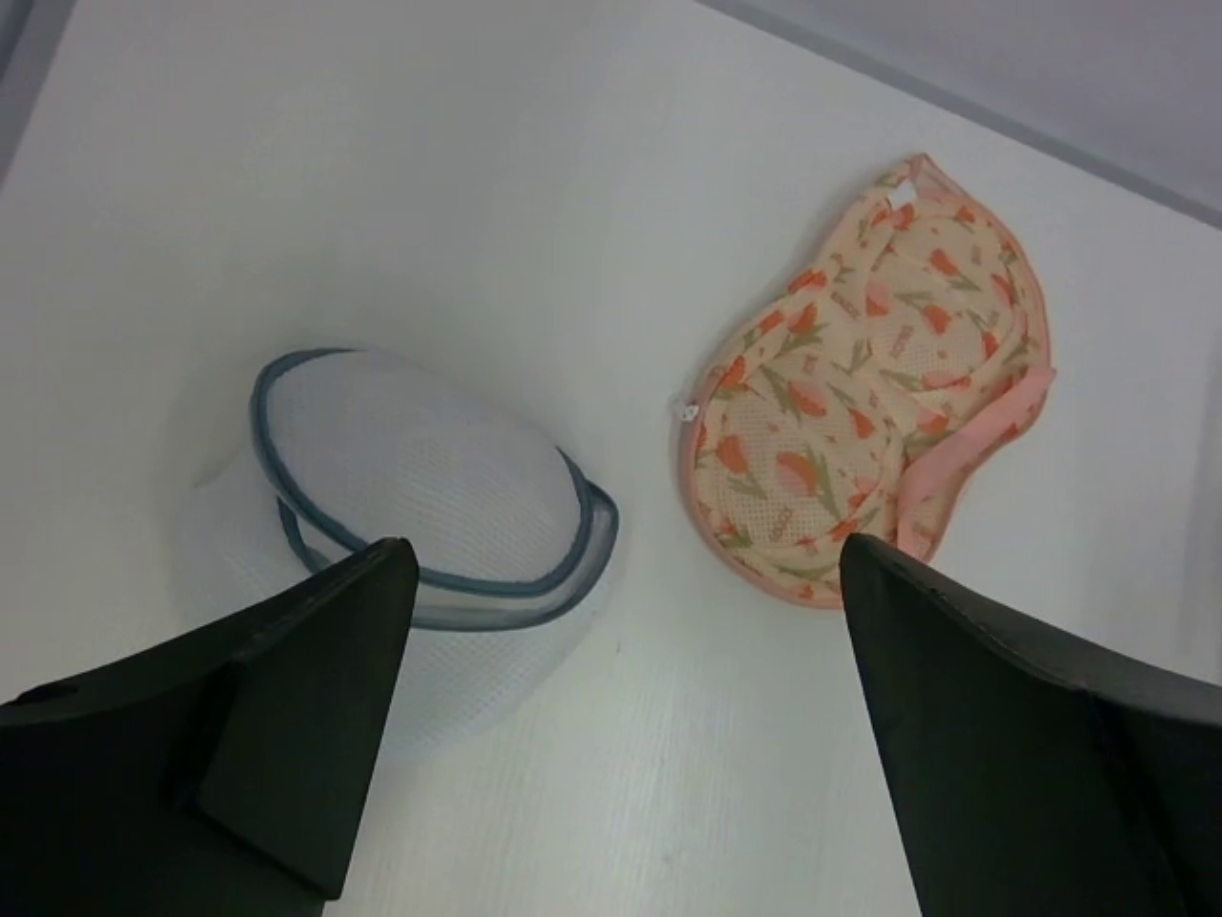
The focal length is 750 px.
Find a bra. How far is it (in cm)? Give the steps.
Position in the image: (869, 383)
Edges: (768, 304), (965, 486)
Size in pixels = sqrt((965 - 768)^2 + (486 - 304)^2) = 268 px
Physical size ≈ 17.2 cm
Depth = focal length * physical size / size in pixels = 750 * 17.2 / 268 = 48.1 cm
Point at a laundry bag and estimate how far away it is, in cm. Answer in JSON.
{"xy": [411, 507], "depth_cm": 29.2}
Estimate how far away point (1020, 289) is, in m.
0.521
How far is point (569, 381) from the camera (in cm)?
42.9
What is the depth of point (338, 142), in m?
0.412
